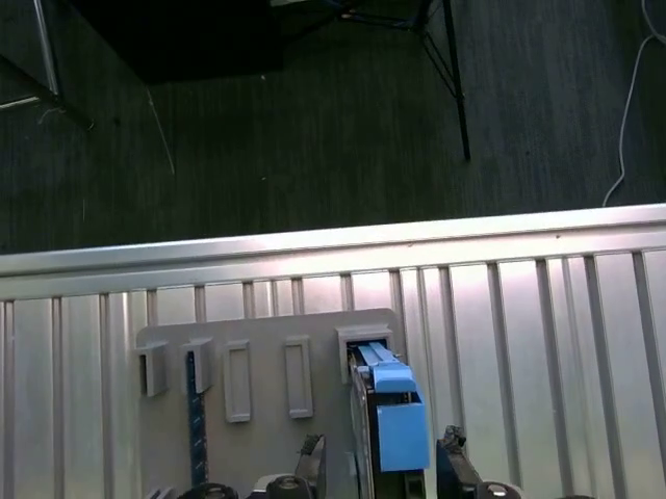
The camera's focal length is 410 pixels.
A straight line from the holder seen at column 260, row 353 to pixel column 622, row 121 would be 125.7 cm long.
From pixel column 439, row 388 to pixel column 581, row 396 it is 11.5 cm.
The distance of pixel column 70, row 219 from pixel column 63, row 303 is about 95.0 cm.
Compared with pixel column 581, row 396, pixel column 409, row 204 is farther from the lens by 77.4 cm.
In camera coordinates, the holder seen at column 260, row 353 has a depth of 31.4 cm.
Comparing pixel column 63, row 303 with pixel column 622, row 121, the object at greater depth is pixel column 622, row 121.
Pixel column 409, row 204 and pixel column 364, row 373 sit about 94.2 cm from each other.
